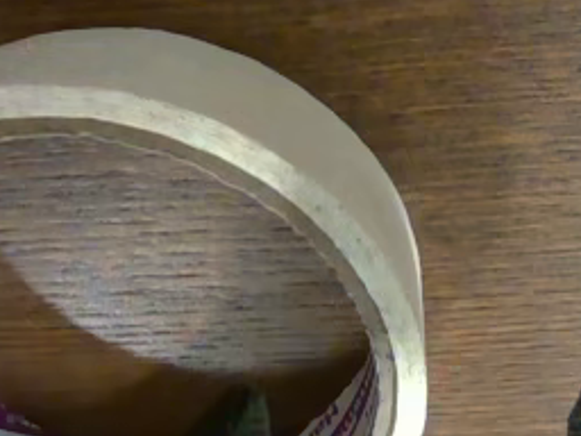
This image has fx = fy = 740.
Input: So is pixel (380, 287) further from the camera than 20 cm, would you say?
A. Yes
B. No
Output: B
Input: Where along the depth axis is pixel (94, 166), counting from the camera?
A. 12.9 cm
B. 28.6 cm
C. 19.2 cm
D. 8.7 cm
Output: A
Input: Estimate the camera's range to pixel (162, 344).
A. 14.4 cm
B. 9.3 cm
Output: A
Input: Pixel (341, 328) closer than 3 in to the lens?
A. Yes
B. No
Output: B
